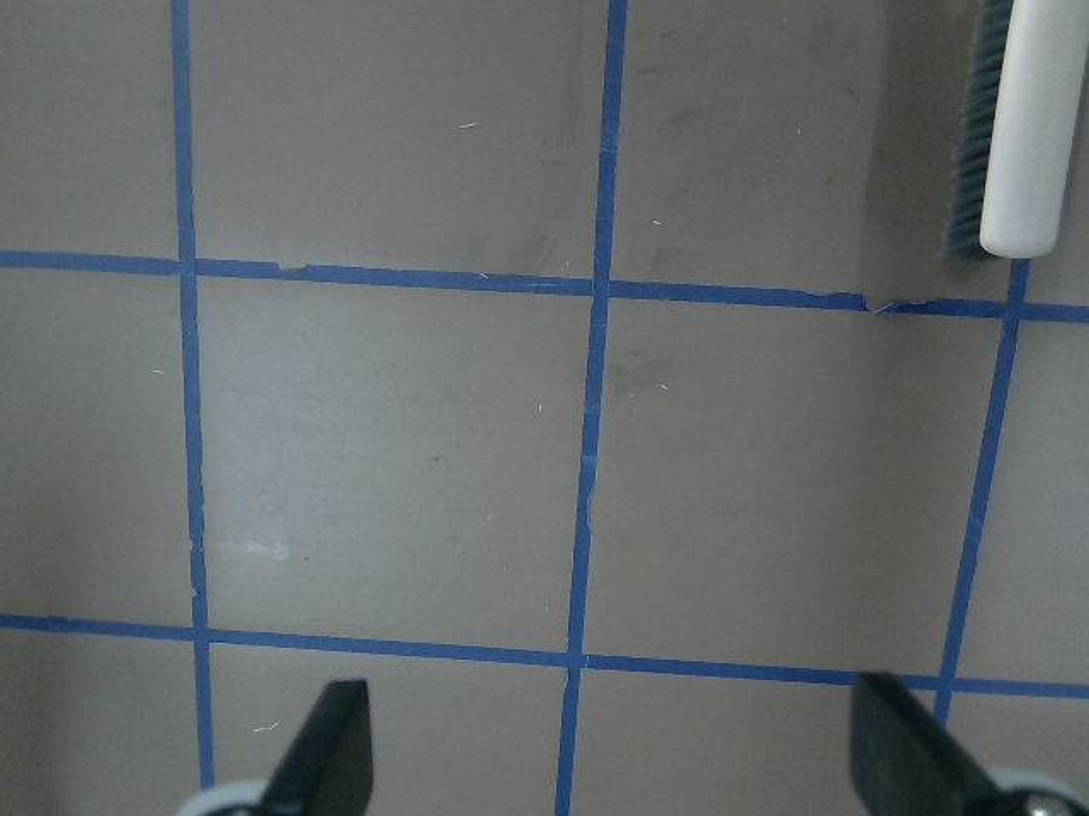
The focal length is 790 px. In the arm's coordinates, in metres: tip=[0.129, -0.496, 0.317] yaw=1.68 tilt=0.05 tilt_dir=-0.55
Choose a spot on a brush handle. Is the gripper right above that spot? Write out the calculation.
Brush handle: at (1049, 29)
Going straight down, the gripper lands at: (588, 429)
Error right in the image ≈ 0.220 m
Error up in the image ≈ 0.199 m
Image right, in the arm's axes = (cos(yaw), sin(yaw)) = (cos(1.68), sin(1.68)) = (-0.109, 0.994)
Image up, in the arm's axes = (-sin(yaw), cos(yaw)) = (-0.994, -0.109)
Move = error right × image right + error up × image up = 0.220 × (-0.109, 0.994) + 0.199 × (-0.994, -0.109) = (-0.222, 0.197) m
New position = tip + move = (0.129, -0.496) + (-0.222, 0.197) = (-0.093, -0.299) m
Length of the move = √((-0.222)² + 0.197²) = 0.297 m
Lined up (within 0.02 m)? 0.297 ≥ 0.02, so no
